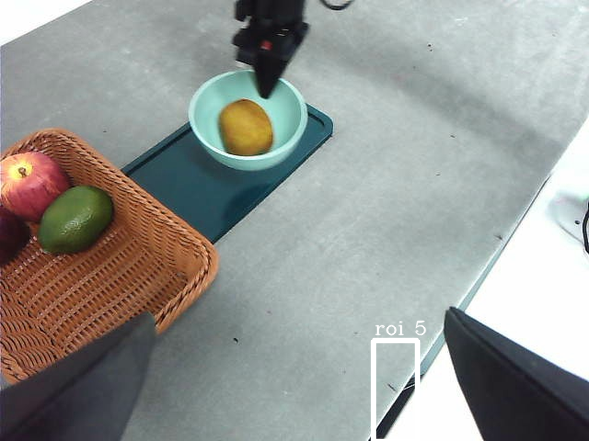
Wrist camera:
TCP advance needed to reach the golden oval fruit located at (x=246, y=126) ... 0.401 m
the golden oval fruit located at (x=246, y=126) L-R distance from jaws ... left 0.067 m
